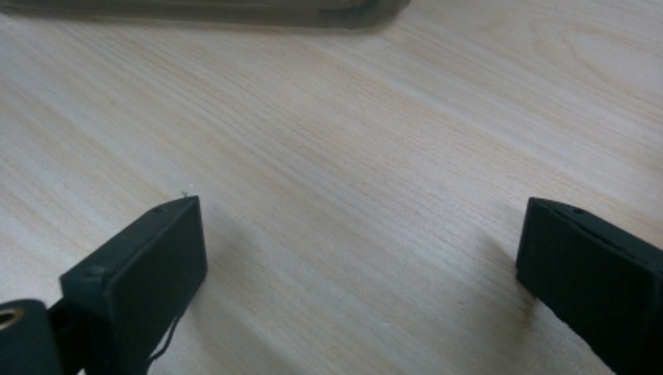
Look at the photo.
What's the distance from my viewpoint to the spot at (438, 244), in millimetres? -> Depth: 102 mm.
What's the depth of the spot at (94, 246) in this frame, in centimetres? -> I'd estimate 10 cm.
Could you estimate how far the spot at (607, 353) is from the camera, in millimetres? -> 63 mm from the camera.
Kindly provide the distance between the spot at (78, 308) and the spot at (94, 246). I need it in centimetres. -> I'd say 6 cm.
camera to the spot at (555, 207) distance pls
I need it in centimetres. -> 8 cm from the camera.
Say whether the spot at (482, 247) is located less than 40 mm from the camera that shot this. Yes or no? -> No
